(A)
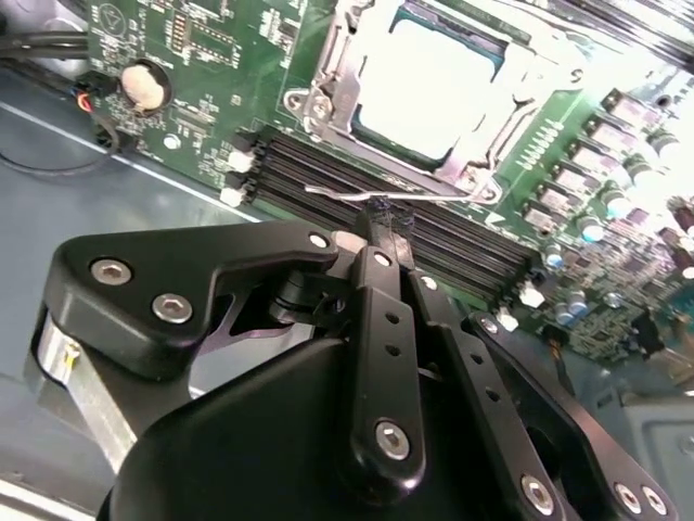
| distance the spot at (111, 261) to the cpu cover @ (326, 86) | 125 mm |
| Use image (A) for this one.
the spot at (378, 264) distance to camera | 117 mm |
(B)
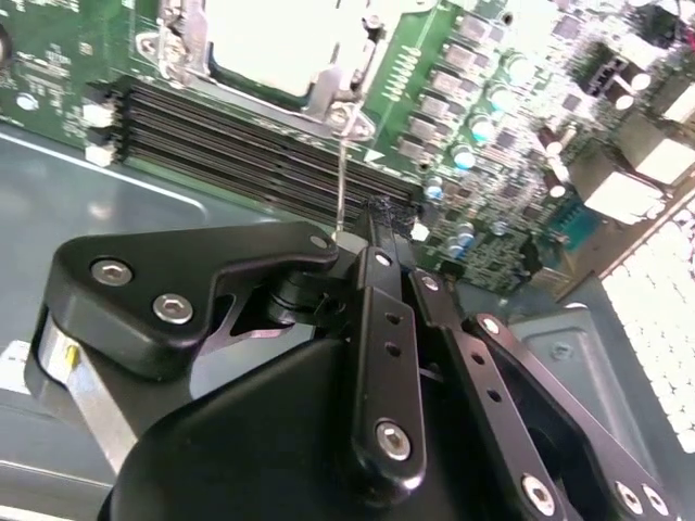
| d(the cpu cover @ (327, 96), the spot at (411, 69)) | 35 mm |
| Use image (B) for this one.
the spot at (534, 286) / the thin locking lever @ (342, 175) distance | 107 mm |
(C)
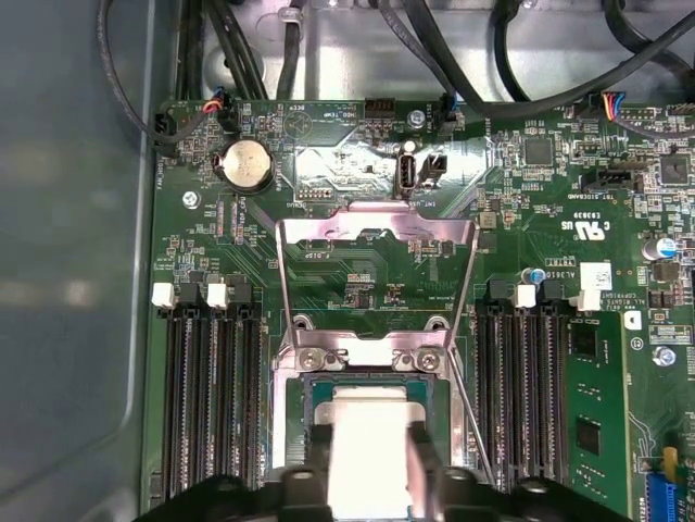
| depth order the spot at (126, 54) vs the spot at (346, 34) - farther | The spot at (346, 34) |
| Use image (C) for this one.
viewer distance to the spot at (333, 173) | 182 mm |
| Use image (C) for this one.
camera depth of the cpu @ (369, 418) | 158 mm |
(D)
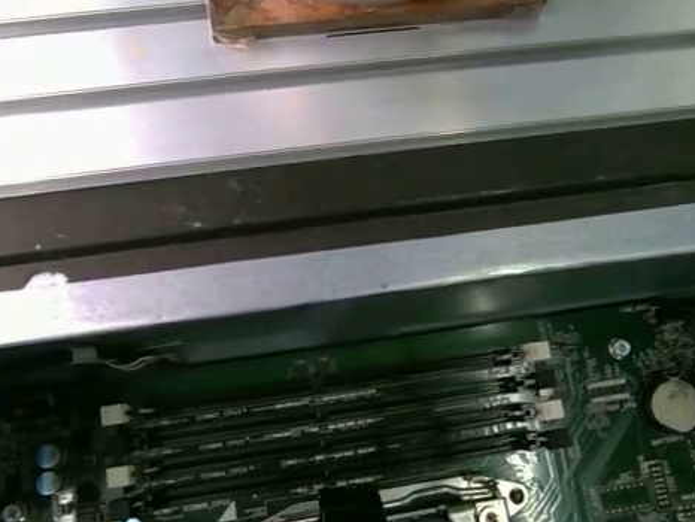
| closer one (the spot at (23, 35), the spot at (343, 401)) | The spot at (343, 401) |
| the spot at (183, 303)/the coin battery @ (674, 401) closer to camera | The spot at (183, 303) |
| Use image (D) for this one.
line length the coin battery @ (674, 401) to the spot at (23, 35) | 313 mm |
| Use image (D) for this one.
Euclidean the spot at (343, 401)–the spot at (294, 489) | 35 mm |
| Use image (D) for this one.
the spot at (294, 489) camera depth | 206 mm |
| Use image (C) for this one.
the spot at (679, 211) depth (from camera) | 180 mm |
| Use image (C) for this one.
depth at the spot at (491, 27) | 200 mm |
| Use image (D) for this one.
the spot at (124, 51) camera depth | 266 mm |
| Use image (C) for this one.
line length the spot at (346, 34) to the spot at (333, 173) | 74 mm |
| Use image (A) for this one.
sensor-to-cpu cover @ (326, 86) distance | 172 mm |
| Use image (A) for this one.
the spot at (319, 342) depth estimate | 87 mm |
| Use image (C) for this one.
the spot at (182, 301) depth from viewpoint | 160 mm |
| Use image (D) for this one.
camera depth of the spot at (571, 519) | 214 mm |
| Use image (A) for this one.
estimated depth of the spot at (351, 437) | 60 mm |
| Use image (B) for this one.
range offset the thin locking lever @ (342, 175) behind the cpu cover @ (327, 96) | 30 mm |
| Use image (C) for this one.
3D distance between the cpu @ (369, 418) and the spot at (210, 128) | 135 mm |
